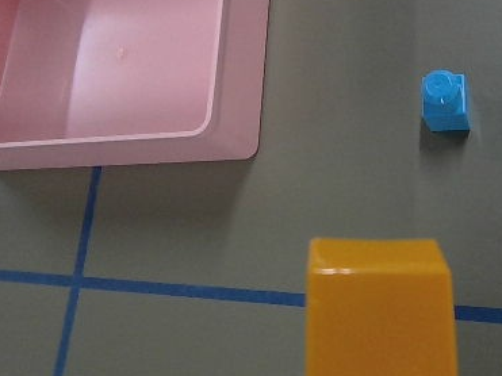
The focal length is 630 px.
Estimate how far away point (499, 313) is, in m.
0.431
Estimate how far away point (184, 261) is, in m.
0.522
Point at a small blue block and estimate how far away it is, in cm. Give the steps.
Location: (444, 88)
Opposite edges: (422, 100), (467, 100)
Apparent size = 467 - 422 = 45 px
Actual size ≈ 3.2 cm
Depth = focal length * actual size / apparent size = 630 * 3.2 / 45 = 44.8 cm
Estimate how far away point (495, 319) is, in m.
0.431
